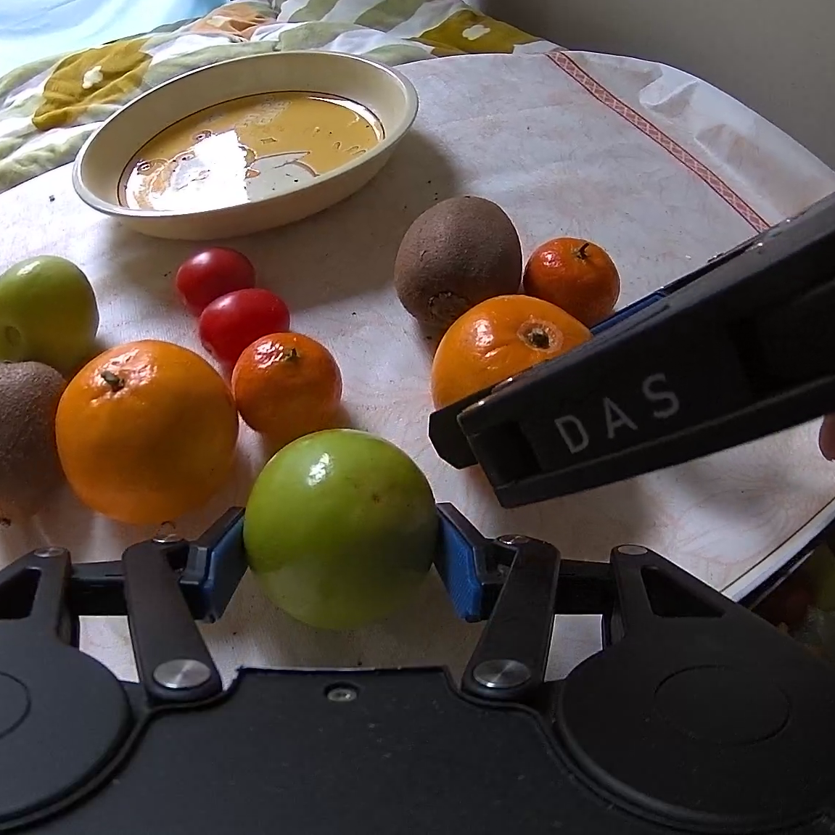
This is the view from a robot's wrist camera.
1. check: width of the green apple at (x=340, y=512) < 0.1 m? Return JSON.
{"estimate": true}
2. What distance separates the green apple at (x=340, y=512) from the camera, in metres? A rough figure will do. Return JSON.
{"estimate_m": 0.12}
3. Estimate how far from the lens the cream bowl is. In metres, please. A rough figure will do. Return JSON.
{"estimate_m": 0.31}
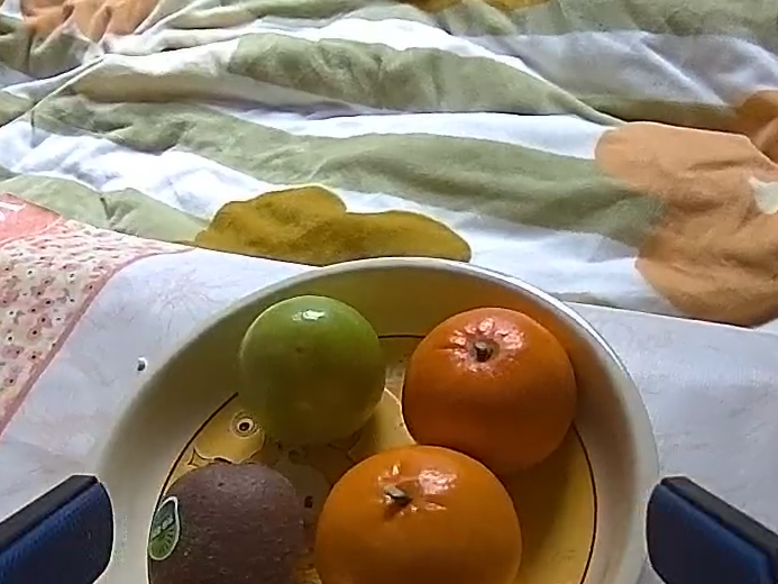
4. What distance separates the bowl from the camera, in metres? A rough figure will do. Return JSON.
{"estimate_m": 0.27}
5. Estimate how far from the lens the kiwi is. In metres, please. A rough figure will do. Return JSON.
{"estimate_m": 0.25}
